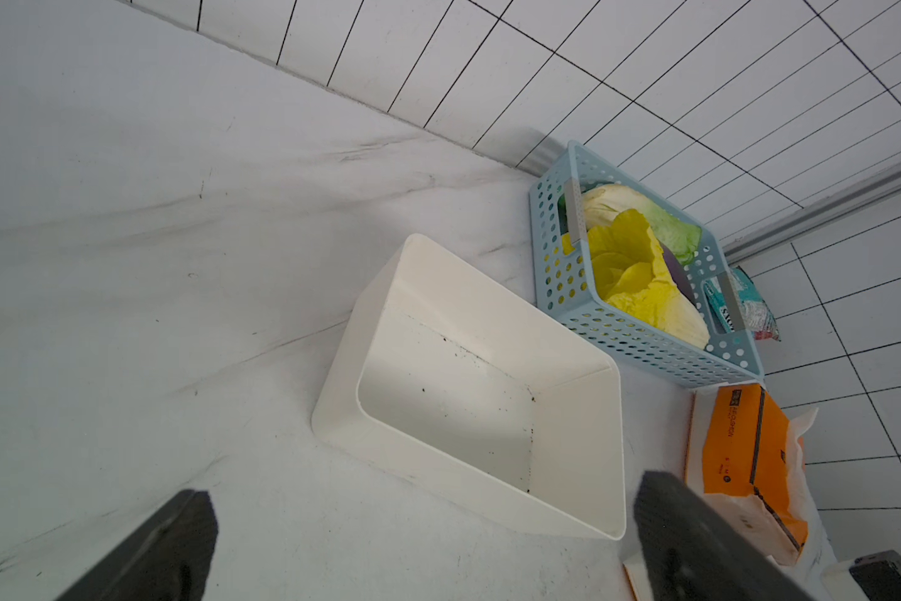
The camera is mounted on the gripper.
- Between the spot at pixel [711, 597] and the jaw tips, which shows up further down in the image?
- the spot at pixel [711, 597]
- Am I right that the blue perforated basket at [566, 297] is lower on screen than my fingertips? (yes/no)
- no
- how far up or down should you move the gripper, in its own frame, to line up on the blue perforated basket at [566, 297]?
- down 13.4 centimetres
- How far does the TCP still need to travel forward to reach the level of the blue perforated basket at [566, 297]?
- ~30.6 centimetres
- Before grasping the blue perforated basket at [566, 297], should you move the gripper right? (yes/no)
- yes
